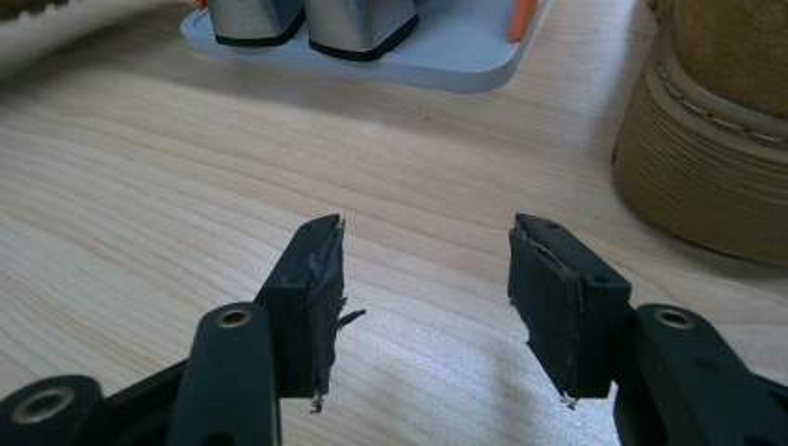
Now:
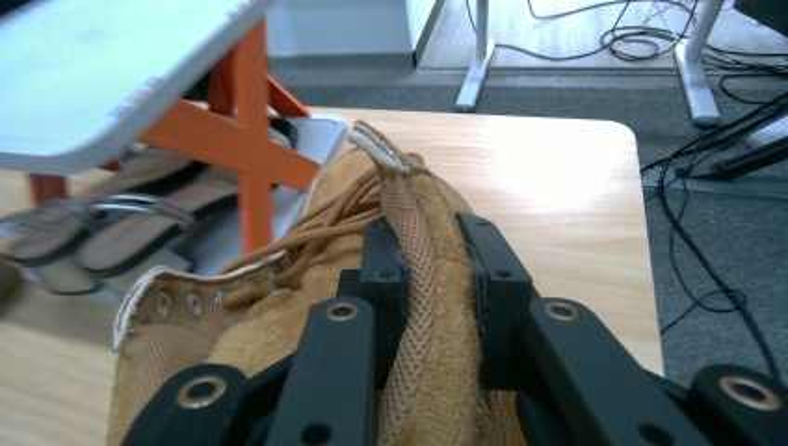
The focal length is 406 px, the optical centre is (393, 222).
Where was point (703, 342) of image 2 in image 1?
out of view
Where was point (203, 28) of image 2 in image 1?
out of view
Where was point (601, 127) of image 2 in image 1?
out of view
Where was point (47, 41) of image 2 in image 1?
out of view
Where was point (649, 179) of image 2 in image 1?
out of view
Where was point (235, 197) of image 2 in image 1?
out of view
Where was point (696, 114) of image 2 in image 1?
out of view
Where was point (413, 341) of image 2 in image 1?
moved
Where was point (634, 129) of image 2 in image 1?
out of view
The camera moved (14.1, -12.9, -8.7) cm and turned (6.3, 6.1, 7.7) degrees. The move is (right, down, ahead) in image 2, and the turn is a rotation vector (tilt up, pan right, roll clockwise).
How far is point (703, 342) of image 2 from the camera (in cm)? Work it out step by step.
In image 1: out of view, so can't triangulate
Depth ≈ 85.0 cm
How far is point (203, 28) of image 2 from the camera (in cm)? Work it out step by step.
In image 1: out of view, so can't triangulate
Depth ≈ 25.6 cm
